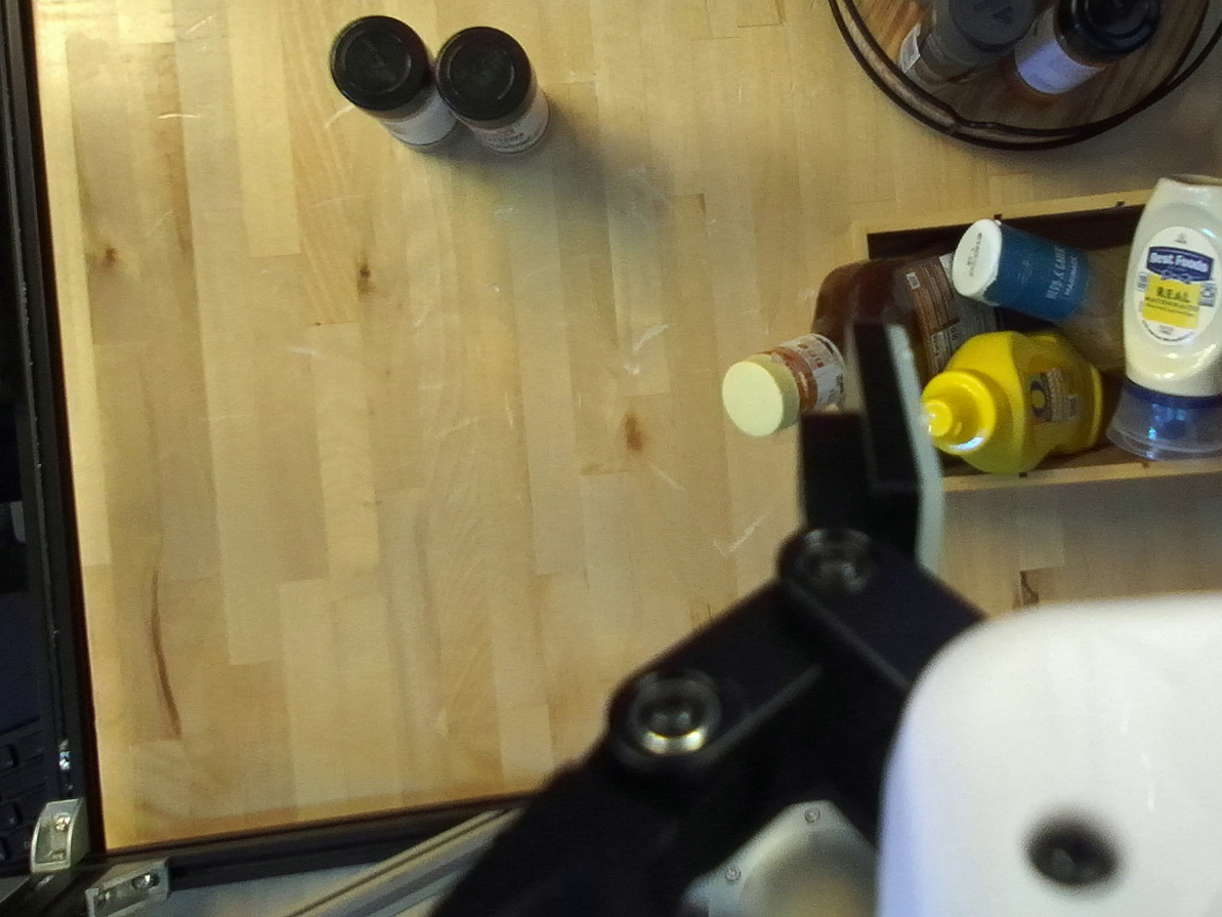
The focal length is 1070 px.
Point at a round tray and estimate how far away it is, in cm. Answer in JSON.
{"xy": [985, 112], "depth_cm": 61.4}
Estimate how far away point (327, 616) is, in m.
0.601
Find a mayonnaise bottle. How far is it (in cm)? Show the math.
Location: (1196, 242)
Edges: (1168, 458), (1208, 178)
Apparent size = √((1208 - 1168)² + (458 - 178)²) = 283 px
Real size ≈ 13.8 cm
Depth = focal length · real size / apparent size = 1070 · 13.8 / 283 = 52.2 cm
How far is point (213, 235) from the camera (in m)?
0.595
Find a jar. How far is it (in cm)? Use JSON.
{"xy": [1101, 19], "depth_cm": 50.7}
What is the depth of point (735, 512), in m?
0.625
